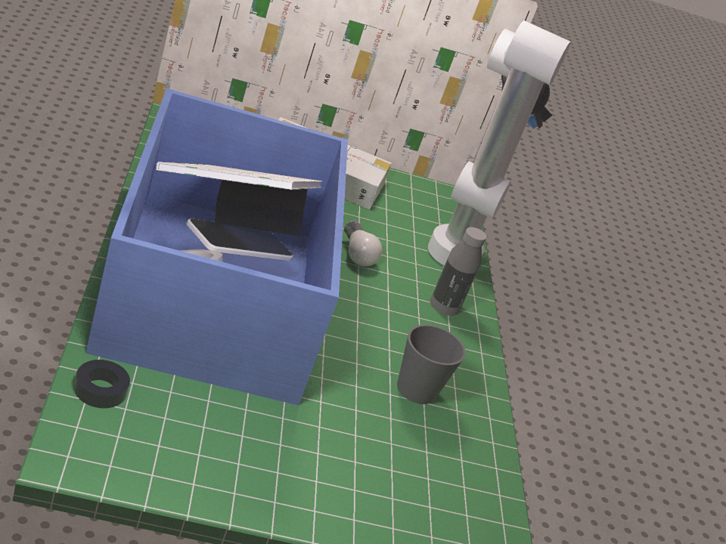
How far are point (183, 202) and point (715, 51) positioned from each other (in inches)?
183.72

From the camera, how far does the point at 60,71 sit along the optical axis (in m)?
3.505

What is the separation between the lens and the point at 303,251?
1.634 metres

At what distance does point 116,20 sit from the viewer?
12.818 ft

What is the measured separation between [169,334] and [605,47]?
14.095 feet

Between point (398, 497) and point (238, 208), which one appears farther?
point (238, 208)

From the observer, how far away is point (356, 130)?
2062 millimetres

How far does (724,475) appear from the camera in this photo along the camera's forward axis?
9.431ft

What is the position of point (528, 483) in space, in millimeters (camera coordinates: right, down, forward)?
(386, 493, 2621)

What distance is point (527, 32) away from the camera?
4.925 feet

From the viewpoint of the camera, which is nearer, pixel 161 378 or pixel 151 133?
pixel 161 378

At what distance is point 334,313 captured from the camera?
1.541 meters

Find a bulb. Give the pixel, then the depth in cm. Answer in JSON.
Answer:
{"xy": [362, 245], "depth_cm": 162.4}

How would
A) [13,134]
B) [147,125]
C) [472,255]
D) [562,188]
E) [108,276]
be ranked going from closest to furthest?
[108,276] → [472,255] → [147,125] → [13,134] → [562,188]

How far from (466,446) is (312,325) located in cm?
26.4

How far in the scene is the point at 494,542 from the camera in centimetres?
128.3

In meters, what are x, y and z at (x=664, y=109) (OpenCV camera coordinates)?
(1.291, -0.698, 4.830)

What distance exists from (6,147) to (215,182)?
165.7 cm
